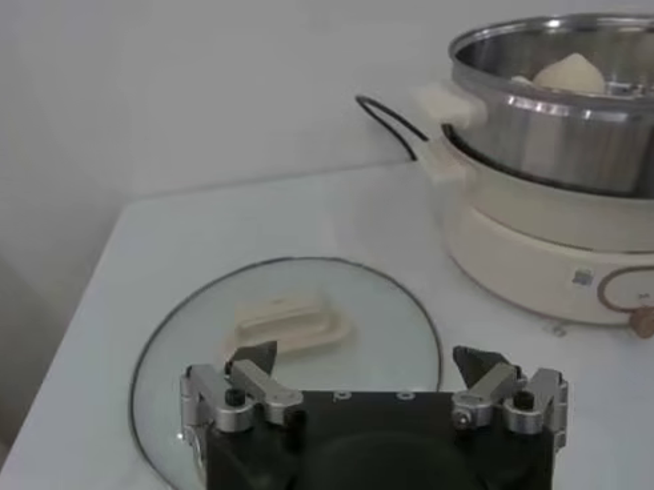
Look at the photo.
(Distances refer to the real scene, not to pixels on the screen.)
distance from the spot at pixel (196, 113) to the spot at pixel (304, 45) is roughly 17.9 cm
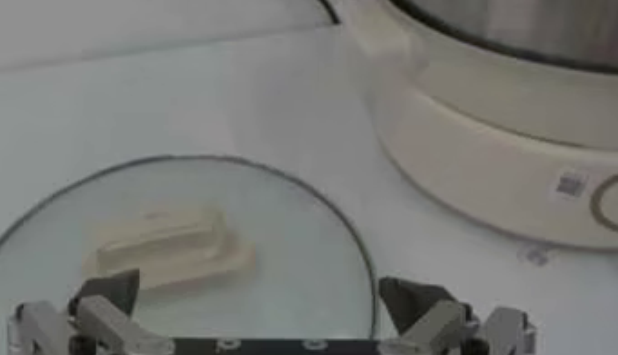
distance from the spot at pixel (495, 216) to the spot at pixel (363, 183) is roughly 10.6 cm
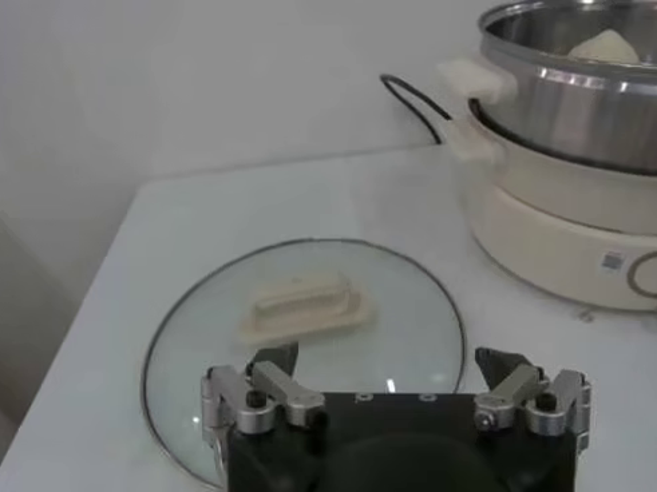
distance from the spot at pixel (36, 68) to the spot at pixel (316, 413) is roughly 64.1 cm
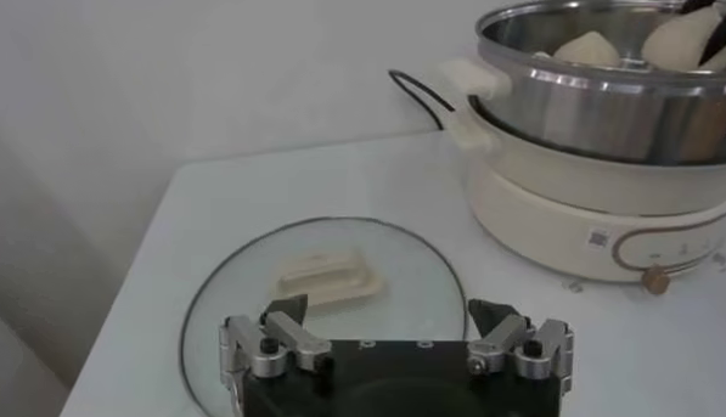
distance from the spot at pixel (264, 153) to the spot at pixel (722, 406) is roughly 63.4 cm
